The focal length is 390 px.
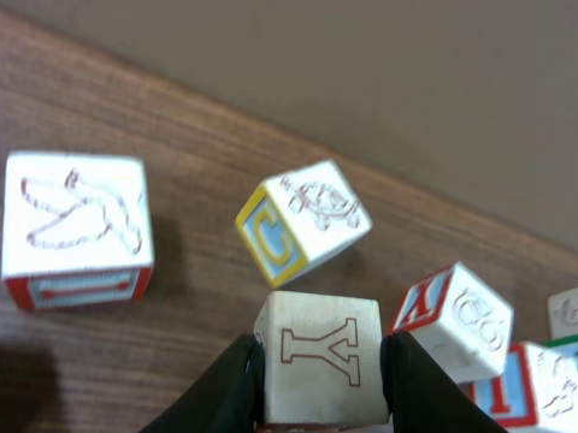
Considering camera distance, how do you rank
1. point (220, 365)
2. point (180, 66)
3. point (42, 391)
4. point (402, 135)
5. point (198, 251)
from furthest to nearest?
point (402, 135), point (180, 66), point (198, 251), point (42, 391), point (220, 365)

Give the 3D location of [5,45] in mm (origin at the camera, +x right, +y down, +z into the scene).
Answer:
(-98, -59, 144)

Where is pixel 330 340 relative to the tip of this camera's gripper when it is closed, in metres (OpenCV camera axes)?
(0.002, -0.004, -0.002)

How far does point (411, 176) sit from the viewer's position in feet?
0.668

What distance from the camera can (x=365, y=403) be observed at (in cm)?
8.7

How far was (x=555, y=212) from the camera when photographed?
0.737 ft

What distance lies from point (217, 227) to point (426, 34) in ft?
0.351

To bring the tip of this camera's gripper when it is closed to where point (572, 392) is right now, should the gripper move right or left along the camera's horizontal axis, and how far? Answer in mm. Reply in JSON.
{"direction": "right", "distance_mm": 97}

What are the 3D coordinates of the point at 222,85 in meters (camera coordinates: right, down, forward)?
(-0.029, -0.057, 0.173)

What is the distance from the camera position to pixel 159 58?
164 mm

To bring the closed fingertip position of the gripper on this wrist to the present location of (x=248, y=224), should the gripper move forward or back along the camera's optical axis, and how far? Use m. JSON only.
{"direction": "forward", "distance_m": 0.044}

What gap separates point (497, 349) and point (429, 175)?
0.103m

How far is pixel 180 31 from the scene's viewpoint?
15.6 centimetres

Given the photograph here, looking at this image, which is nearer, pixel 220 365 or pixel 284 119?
pixel 220 365

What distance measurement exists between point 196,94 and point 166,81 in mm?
13

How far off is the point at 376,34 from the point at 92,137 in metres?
0.110

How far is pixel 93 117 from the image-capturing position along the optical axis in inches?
5.68

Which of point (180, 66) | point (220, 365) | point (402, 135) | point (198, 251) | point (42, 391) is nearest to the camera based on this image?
point (220, 365)

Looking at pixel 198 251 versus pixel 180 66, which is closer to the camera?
pixel 198 251

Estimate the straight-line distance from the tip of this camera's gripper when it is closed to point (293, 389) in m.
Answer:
0.012

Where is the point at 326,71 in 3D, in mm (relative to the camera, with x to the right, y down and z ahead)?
(16, -61, 164)

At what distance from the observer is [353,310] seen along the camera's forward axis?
10.0 cm

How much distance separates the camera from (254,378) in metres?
0.090

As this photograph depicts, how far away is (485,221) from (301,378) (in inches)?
6.69

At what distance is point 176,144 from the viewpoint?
0.501 ft

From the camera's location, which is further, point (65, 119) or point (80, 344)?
point (65, 119)

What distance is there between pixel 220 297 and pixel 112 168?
5.2 centimetres
